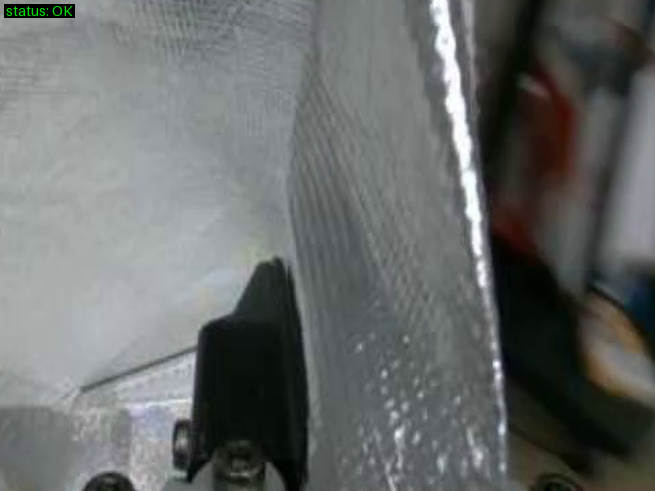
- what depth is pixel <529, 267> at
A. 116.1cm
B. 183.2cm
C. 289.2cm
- A
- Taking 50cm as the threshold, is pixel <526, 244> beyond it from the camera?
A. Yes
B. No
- A
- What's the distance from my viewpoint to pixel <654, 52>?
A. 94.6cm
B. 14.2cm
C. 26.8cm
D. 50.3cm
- A
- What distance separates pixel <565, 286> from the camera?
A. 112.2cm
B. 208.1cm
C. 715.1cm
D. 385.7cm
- A
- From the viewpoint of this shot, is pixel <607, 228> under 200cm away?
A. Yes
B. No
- A
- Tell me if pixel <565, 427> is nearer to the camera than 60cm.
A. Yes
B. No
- B
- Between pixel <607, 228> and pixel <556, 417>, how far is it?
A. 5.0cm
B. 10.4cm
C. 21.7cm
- C
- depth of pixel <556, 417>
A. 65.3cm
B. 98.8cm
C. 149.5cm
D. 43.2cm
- B
